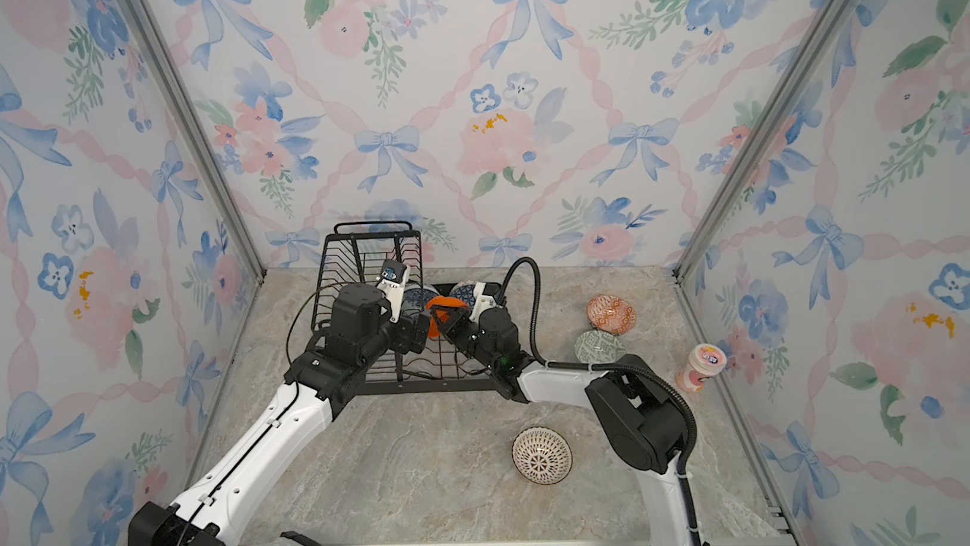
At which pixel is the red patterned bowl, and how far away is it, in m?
(611, 313), 1.114 m
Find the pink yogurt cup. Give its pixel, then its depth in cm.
(704, 360), 91.8 cm
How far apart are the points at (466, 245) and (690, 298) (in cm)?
63.8
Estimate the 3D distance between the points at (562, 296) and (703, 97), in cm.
52.2
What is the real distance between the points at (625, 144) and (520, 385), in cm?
61.1
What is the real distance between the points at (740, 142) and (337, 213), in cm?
93.6
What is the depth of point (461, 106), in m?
0.919
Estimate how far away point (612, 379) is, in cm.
60.7
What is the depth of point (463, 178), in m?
1.044
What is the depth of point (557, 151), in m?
0.993
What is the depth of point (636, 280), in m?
1.203
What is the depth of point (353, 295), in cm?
58.0
